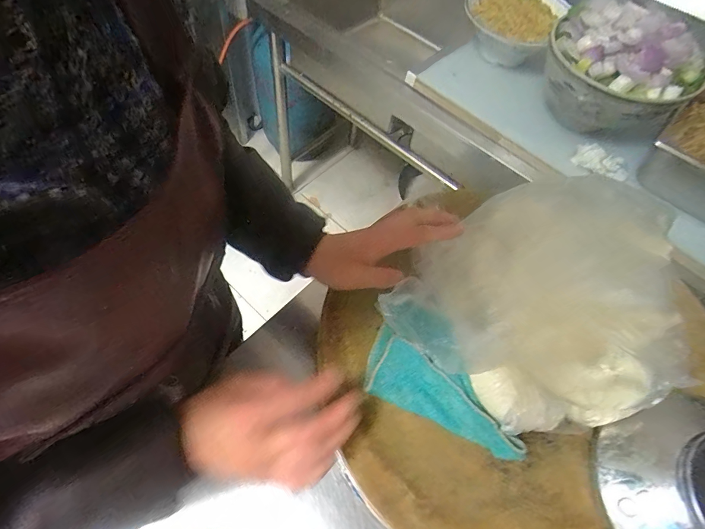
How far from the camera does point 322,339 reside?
1.394 ft

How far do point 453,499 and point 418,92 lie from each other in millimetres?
751

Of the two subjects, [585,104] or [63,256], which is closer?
[63,256]

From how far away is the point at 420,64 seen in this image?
46.63 inches

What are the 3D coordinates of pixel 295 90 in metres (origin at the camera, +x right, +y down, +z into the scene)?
(-0.203, -0.591, 1.304)

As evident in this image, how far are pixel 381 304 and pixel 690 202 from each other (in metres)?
0.583

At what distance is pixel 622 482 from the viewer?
364mm

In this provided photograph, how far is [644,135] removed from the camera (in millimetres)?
668

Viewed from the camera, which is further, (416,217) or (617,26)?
(617,26)

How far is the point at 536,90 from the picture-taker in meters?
0.770

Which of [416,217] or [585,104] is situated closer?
[416,217]

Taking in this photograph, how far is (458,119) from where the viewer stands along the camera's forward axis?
795 mm

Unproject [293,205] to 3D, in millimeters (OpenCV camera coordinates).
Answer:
(-66, -62, 409)

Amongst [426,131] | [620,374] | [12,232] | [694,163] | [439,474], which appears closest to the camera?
[12,232]

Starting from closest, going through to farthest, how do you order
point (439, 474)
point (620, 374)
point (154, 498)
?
point (154, 498) < point (620, 374) < point (439, 474)

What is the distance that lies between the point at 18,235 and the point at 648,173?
85.2cm

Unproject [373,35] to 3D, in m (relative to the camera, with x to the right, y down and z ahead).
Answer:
(0.059, -0.756, 1.299)

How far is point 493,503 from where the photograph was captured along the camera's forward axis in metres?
0.366

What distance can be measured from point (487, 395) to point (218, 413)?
0.254 metres

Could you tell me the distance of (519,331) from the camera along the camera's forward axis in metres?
0.360

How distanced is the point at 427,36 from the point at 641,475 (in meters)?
1.167

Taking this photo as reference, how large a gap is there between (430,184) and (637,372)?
690mm

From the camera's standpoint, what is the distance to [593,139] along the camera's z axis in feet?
2.384
